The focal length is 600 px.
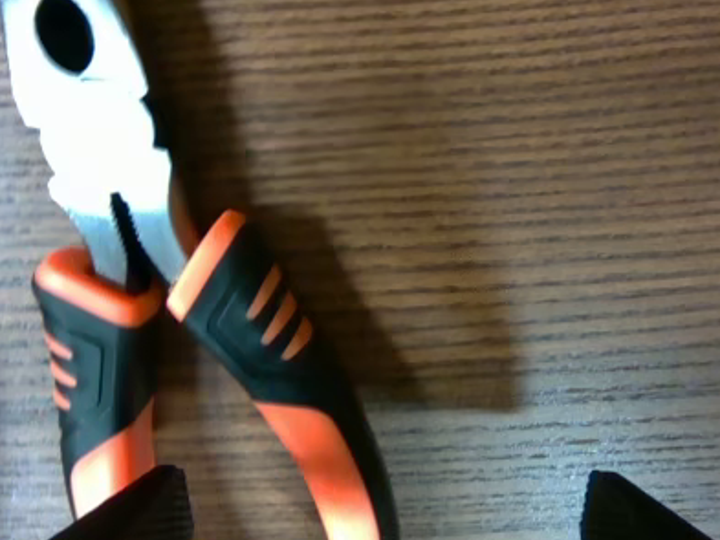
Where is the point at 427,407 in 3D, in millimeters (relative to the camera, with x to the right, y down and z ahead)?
(13, 26, 113)

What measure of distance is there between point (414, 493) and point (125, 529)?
0.061 meters

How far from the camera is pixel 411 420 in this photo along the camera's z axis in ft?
0.372

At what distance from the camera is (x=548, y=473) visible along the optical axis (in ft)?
0.384

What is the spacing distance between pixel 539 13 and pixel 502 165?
1.00 inches

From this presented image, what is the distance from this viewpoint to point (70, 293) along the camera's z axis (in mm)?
90

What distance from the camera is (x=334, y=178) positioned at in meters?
0.103

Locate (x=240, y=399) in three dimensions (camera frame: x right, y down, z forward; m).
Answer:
(-0.022, 0.024, 0.112)

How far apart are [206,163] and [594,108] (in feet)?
0.220

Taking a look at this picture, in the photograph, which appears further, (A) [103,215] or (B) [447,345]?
(B) [447,345]

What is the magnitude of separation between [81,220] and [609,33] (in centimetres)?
9.0

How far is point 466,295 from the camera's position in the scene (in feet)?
0.355

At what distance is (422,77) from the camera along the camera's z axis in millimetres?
100

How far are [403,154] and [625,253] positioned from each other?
4.5 cm

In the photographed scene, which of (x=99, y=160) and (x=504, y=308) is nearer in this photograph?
(x=99, y=160)

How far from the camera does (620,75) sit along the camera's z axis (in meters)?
0.100

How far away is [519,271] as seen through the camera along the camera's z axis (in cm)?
10.8

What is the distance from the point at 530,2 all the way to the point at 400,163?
3.4cm

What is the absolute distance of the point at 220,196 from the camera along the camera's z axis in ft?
0.338

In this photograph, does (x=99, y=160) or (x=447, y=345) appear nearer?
(x=99, y=160)

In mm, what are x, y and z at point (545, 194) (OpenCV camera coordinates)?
(33, -13, 105)
